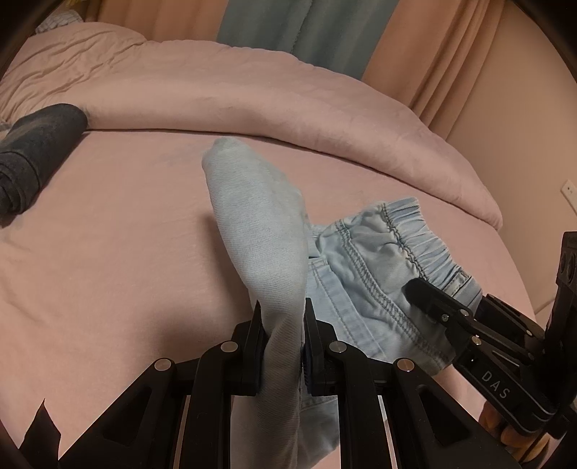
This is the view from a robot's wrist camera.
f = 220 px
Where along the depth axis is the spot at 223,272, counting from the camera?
188 mm
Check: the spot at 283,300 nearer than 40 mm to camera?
nope
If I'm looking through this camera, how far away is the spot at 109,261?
153 mm
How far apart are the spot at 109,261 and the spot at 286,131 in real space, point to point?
312 mm
